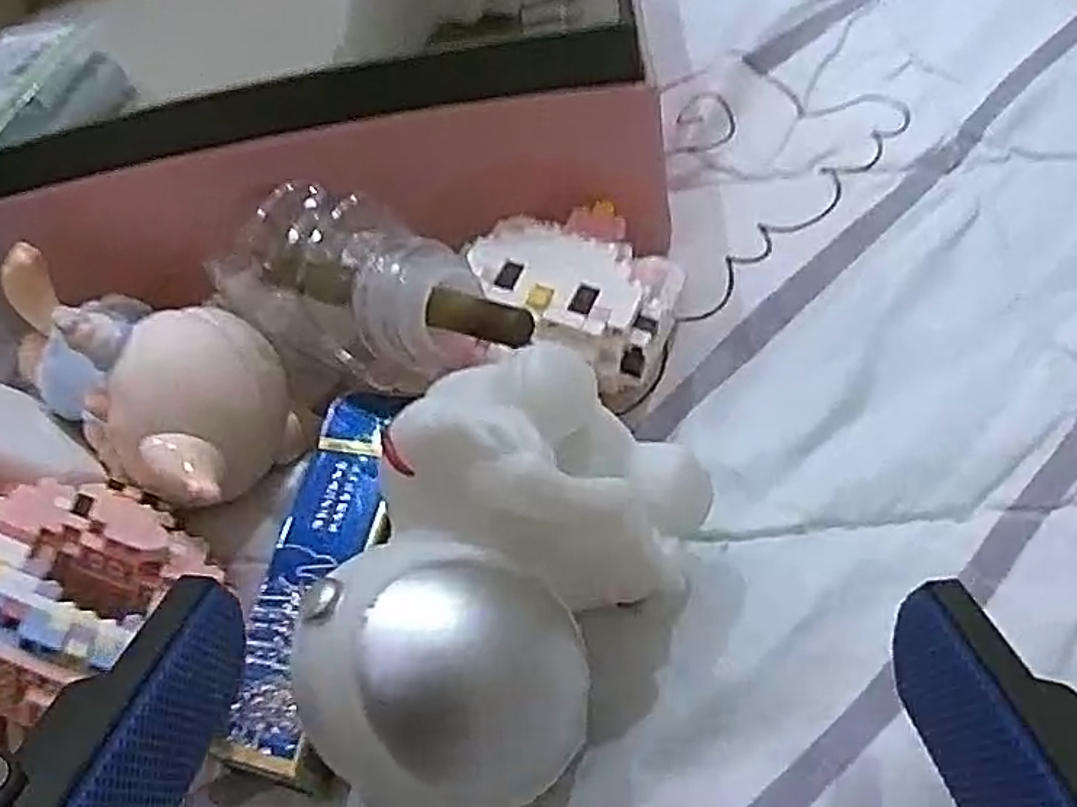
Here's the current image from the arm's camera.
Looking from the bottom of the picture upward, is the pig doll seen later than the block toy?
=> yes
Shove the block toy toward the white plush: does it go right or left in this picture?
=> right
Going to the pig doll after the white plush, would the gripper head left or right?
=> left
